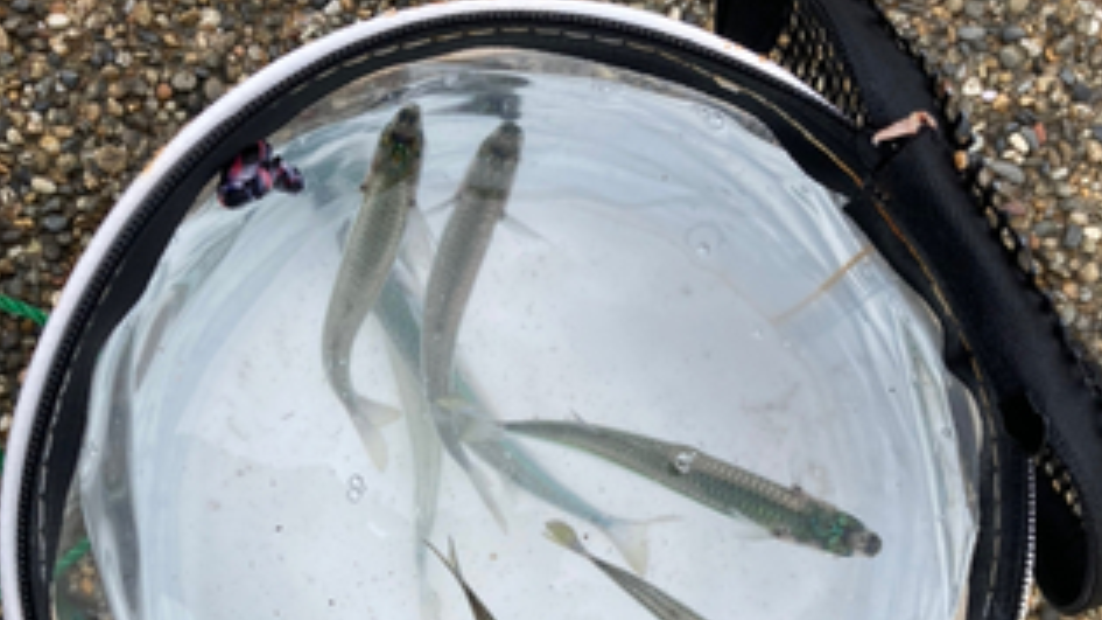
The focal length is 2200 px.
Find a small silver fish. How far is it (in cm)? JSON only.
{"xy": [711, 485], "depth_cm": 49.7}
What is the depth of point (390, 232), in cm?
47.7
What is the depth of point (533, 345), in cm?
50.3
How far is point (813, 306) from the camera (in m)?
0.472
